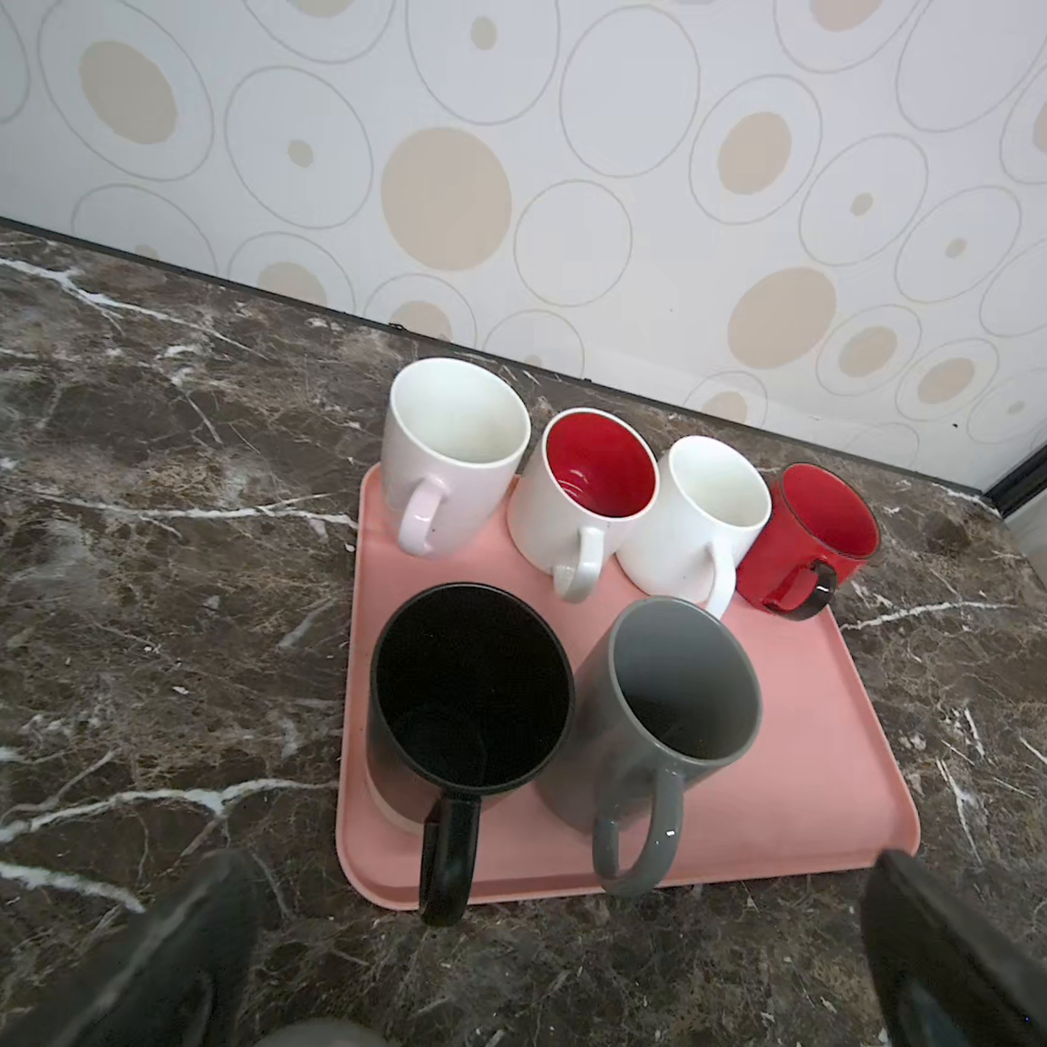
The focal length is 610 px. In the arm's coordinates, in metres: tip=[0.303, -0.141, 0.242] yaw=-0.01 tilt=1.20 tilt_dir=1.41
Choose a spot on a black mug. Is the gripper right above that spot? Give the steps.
Black mug: at (469, 666)
Going straight down, the gripper lands at: (348, 1030)
Error right in the picture ~ 0.026 m
Error up in the picture ~ 0.138 m
Picture right, in the arm's axes = (cos(yaw), sin(yaw)) = (cos(-0.01), sin(-0.01)) = (1.000, -0.010)
Picture up, in the arm's axes = (-sin(yaw), cos(yaw)) = (0.010, 1.000)
Move = error right * picture right + error up * picture up = 0.026 * (1.000, -0.010) + 0.138 * (0.010, 1.000) = (0.027, 0.138) m
Goal = tip + move = (0.303, -0.141) + (0.027, 0.138) = (0.330, -0.003) m
Length of the move = sqrt(0.027**2 + 0.138**2) = 0.141 m
Lined up (within 0.02 m)? 0.141 >= 0.02, so no
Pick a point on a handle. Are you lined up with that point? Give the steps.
Handle: at (638, 881)
Going straight down, the gripper lands at: (348, 1030)
Error right in the picture ~ 0.100 m
Error up in the picture ~ 0.043 m
Picture right, in the arm's axes = (cos(yaw), sin(yaw)) = (cos(-0.01), sin(-0.01)) = (1.000, -0.010)
Picture up, in the arm's axes = (-sin(yaw), cos(yaw)) = (0.010, 1.000)
Move = error right * picture right + error up * picture up = 0.100 * (1.000, -0.010) + 0.043 * (0.010, 1.000) = (0.100, 0.042) m
Goal = tip + move = (0.303, -0.141) + (0.100, 0.042) = (0.403, -0.099) m
Length of the move = sqrt(0.100**2 + 0.042**2) = 0.108 m
Lined up (within 0.02 m)? 0.108 >= 0.02, so no
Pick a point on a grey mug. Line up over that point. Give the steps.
Grey mug: at (668, 693)
Going straight down, the gripper lands at: (348, 1030)
Error right in the picture ~ 0.132 m
Error up in the picture ~ 0.134 m
Picture right, in the arm's axes = (cos(yaw), sin(yaw)) = (cos(-0.01), sin(-0.01)) = (1.000, -0.010)
Picture up, in the arm's axes = (-sin(yaw), cos(yaw)) = (0.010, 1.000)
Move = error right * picture right + error up * picture up = 0.132 * (1.000, -0.010) + 0.134 * (0.010, 1.000) = (0.133, 0.133) m
Goal = tip + move = (0.303, -0.141) + (0.133, 0.133) = (0.436, -0.008) m
Length of the move = sqrt(0.133**2 + 0.133**2) = 0.188 m
Lined up before the move (within 0.02 m)? 0.188 >= 0.02, so no
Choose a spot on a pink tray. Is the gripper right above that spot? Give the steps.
Pink tray: at (808, 806)
Going straight down, the gripper lands at: (348, 1030)
Error right in the picture ~ 0.271 m
Error up in the picture ~ 0.114 m
Picture right, in the arm's axes = (cos(yaw), sin(yaw)) = (cos(-0.01), sin(-0.01)) = (1.000, -0.010)
Picture up, in the arm's axes = (-sin(yaw), cos(yaw)) = (0.010, 1.000)
Move = error right * picture right + error up * picture up = 0.271 * (1.000, -0.010) + 0.114 * (0.010, 1.000) = (0.272, 0.111) m
Goal = tip + move = (0.303, -0.141) + (0.272, 0.111) = (0.575, -0.030) m
Length of the move = sqrt(0.272**2 + 0.111**2) = 0.294 m
Lined up (within 0.02 m)? 0.294 >= 0.02, so no
